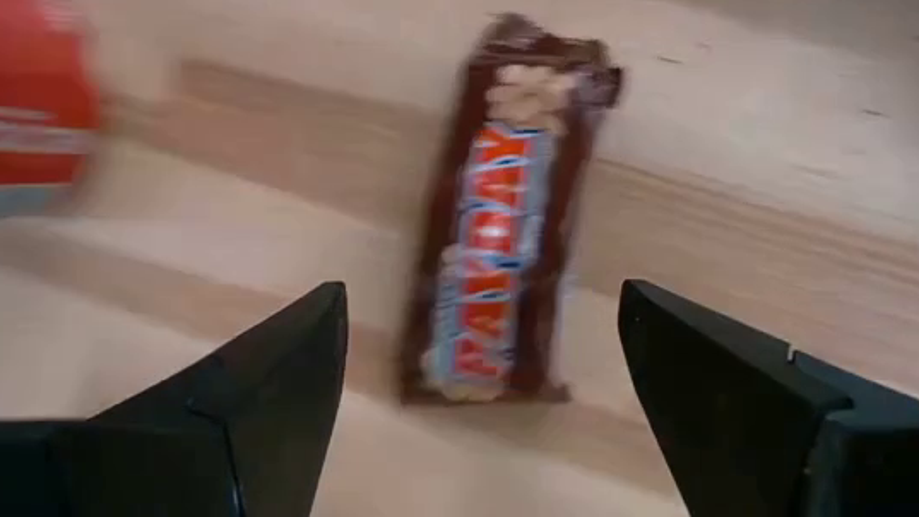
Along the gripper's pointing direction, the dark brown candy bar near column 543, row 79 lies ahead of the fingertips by 26 millimeters.
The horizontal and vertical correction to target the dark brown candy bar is 12 millimeters right and 40 millimeters up.
